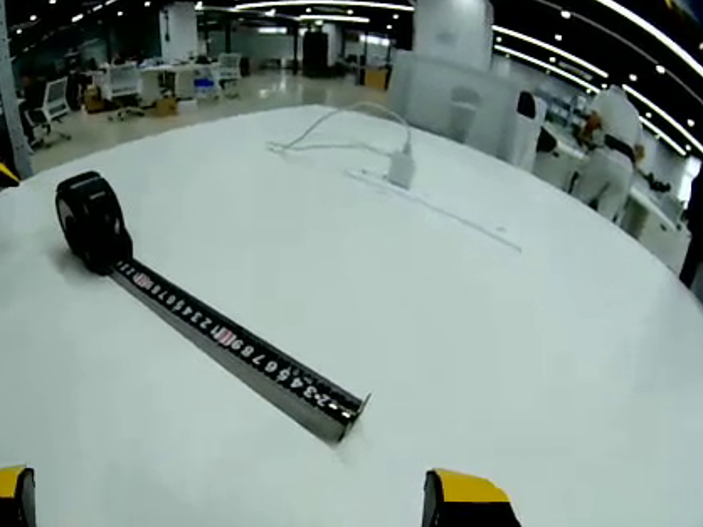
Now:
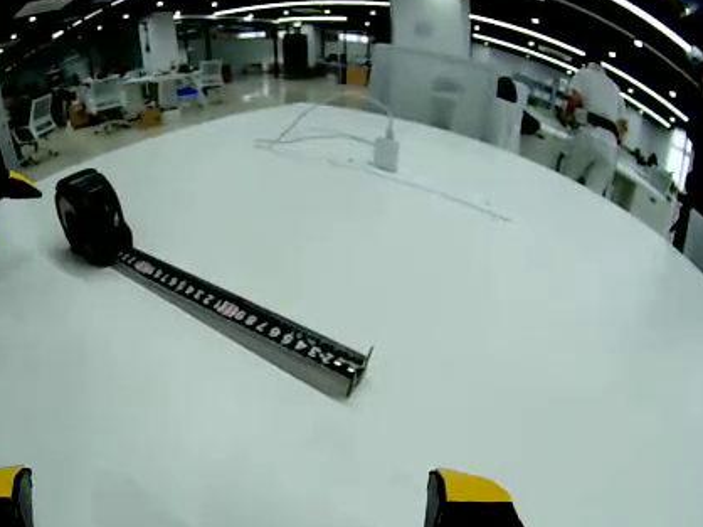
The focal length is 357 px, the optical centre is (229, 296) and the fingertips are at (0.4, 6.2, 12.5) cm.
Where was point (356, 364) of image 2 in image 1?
[351, 410]
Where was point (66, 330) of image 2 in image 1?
[60, 336]
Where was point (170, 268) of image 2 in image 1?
[169, 285]
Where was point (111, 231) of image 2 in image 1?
[111, 240]
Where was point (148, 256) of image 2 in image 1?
[147, 269]
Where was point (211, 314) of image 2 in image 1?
[207, 340]
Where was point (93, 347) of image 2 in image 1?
[85, 362]
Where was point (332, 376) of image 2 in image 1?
[325, 420]
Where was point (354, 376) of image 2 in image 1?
[347, 422]
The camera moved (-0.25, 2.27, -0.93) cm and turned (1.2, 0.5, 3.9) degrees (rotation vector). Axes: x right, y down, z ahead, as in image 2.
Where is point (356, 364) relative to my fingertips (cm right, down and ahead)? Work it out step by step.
Match in image 1: (351, 410)
Lens distortion: too large to triangulate
Depth by eye ~ 19.5 cm
Right of the camera ~ 7.3 cm
Down from the camera ~ 3.9 cm
From the fingertips = (right, down, depth) - fingertips = (7.3, 3.9, 19.5) - (0.4, 6.2, 12.5) = (6.9, -2.3, 7.0) cm
Would closing now pinch that exact spot? no
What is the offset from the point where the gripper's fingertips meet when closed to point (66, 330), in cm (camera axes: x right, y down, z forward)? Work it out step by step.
Match in image 1: (60, 336)
Lens distortion: too large to triangulate
Depth by eye ~ 25.0 cm
Right of the camera ~ -12.4 cm
Down from the camera ~ 2.6 cm
From the fingertips = (right, down, depth) - fingertips = (-12.4, 2.6, 25.0) - (0.4, 6.2, 12.5) = (-12.8, -3.6, 12.5) cm
Would closing now pinch that exact spot? no
